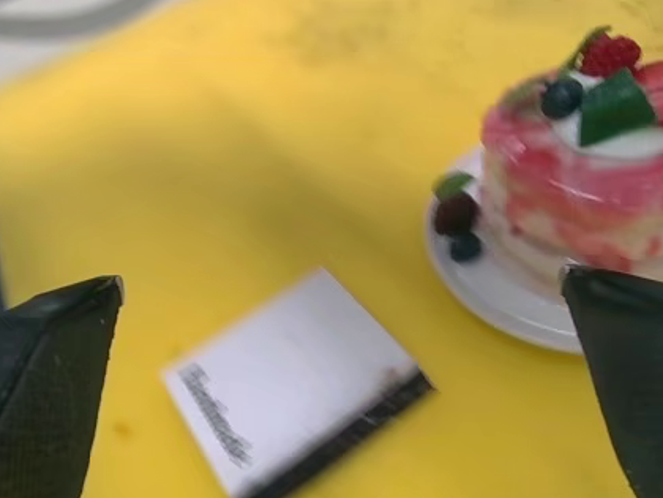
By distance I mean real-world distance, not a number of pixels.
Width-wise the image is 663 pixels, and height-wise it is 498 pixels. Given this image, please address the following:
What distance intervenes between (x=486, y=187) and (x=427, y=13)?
206mm

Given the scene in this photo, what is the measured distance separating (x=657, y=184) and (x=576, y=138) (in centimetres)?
2.8

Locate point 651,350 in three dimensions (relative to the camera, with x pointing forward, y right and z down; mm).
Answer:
(81, 41, 13)

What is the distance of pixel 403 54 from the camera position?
37.4 centimetres

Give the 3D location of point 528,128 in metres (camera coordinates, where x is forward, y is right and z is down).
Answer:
(0.216, 0.068, -0.042)

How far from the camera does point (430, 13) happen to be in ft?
1.307

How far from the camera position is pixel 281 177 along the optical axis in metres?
0.323

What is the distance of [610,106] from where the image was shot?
197mm

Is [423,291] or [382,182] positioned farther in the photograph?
[382,182]

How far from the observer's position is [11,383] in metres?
0.063

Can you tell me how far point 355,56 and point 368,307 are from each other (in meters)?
0.188

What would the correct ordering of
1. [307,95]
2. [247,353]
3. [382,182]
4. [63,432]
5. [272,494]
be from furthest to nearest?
[307,95] → [382,182] → [247,353] → [272,494] → [63,432]

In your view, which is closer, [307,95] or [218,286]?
[218,286]

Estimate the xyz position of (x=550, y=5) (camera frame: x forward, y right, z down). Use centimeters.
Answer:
(38.1, 13.5, -15.1)

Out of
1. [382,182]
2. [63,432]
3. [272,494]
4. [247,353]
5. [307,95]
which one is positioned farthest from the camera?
[307,95]

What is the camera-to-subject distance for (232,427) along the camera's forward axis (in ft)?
0.760

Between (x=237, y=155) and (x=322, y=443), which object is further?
(x=237, y=155)

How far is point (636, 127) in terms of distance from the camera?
197mm

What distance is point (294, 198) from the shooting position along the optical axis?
31.1cm

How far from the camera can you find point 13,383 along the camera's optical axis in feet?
0.206

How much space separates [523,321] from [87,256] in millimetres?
214

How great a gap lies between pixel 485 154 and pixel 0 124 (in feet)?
1.119

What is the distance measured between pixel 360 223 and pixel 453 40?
0.154m
